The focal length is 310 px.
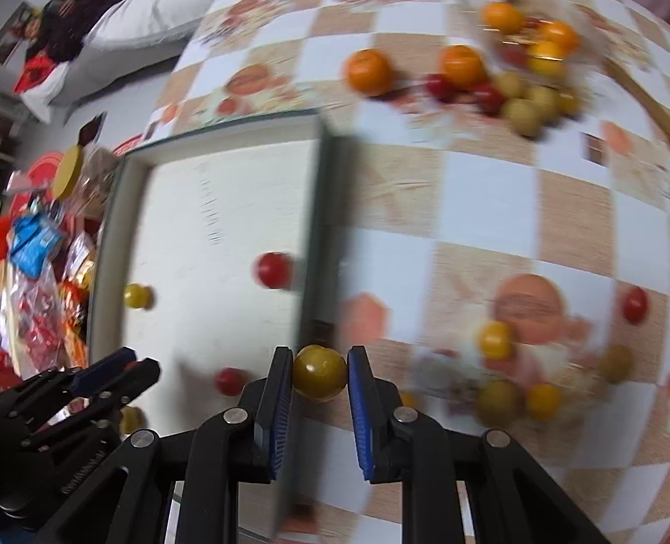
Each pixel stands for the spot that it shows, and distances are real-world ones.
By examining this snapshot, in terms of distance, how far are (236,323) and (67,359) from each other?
0.504m

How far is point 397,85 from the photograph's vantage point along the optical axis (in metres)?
0.203

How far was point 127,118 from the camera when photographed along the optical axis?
1221 millimetres

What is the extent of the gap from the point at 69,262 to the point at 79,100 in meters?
2.401

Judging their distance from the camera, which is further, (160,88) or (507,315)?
(160,88)

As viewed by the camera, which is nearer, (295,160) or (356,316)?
(356,316)

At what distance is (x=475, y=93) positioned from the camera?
169 mm

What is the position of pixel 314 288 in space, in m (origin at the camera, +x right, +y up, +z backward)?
(-0.012, -0.010, -0.186)

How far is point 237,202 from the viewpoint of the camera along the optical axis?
22.1cm

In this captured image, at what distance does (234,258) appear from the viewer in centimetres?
21.3

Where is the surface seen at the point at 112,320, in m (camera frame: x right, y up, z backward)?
(-0.213, -0.046, -0.239)

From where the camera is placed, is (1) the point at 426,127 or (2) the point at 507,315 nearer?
(2) the point at 507,315

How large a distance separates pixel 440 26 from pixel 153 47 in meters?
1.253

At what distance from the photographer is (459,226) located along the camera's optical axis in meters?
0.177

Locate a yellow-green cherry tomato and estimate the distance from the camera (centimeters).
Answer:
(320, 371), 10.5 centimeters

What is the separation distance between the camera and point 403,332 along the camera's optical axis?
178 millimetres

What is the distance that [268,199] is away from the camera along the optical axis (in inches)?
8.42

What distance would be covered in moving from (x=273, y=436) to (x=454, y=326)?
0.433 ft
